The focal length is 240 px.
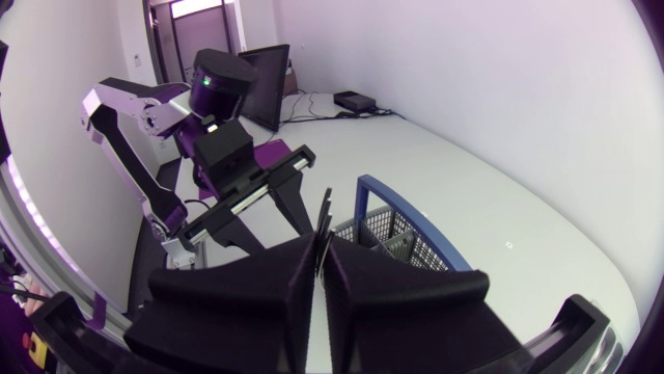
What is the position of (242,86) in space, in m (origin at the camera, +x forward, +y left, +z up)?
(0.191, 0.071, 0.078)

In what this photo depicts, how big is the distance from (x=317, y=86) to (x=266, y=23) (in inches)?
44.08

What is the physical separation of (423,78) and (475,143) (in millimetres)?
332

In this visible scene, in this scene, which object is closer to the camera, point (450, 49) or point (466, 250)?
point (466, 250)

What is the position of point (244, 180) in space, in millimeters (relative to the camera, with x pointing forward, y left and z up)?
(207, 71, -5)

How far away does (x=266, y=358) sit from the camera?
27 millimetres

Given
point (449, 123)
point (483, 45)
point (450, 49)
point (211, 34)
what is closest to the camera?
point (483, 45)

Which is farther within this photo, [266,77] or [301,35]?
[301,35]

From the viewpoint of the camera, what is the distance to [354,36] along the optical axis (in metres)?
1.137

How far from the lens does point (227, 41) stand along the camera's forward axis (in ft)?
11.759

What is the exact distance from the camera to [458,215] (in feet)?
1.649

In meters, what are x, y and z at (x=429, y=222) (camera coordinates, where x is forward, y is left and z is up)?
(0.224, -0.110, -0.050)

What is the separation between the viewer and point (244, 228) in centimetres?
19.4

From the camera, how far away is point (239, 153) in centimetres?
17.9

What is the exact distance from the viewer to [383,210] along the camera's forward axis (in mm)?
396

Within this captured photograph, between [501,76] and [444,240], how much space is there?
639 mm

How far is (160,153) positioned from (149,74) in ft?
3.255

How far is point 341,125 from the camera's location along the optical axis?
1017mm

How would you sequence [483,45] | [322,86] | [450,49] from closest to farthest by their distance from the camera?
1. [483,45]
2. [450,49]
3. [322,86]

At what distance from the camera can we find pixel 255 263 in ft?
0.198

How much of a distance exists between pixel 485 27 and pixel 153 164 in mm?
3117

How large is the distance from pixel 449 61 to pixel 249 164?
80.6cm
